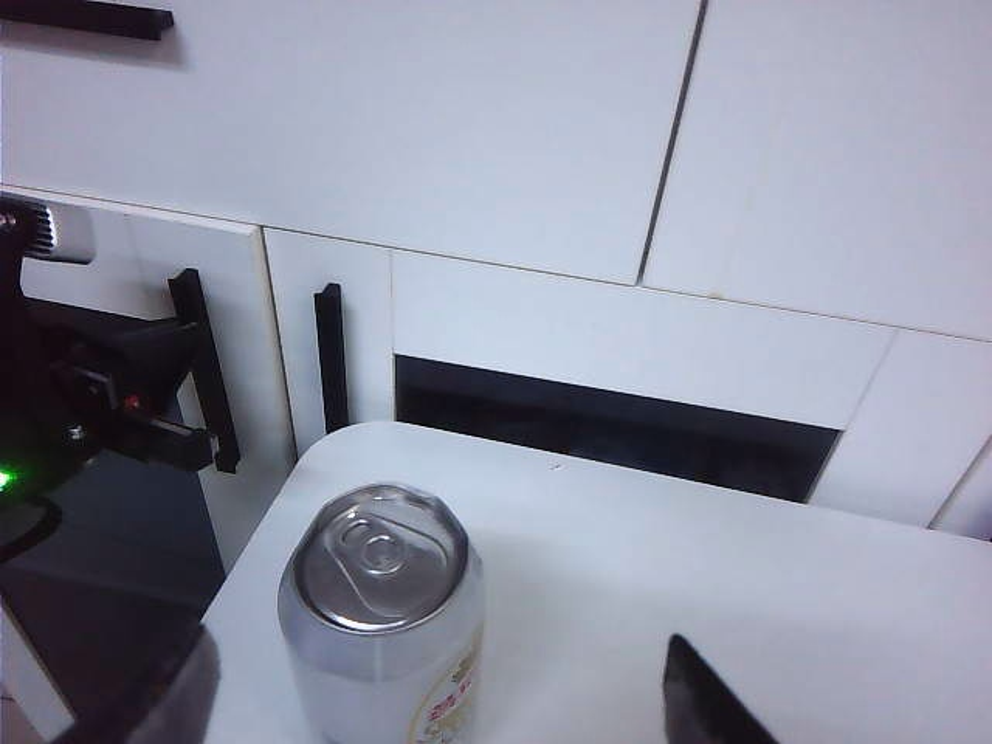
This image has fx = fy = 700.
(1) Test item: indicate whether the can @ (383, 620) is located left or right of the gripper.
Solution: Left for the can @ (383, 620).
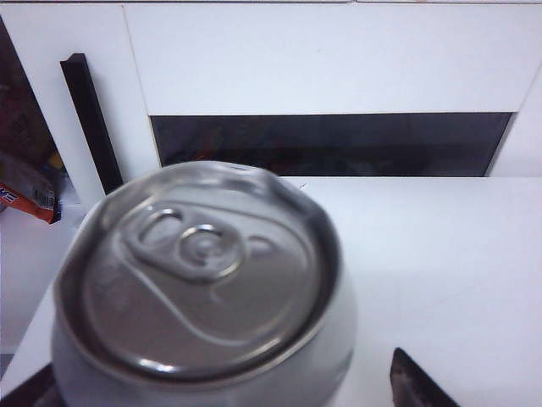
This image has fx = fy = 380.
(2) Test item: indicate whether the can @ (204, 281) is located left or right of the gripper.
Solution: Left for the can @ (204, 281).
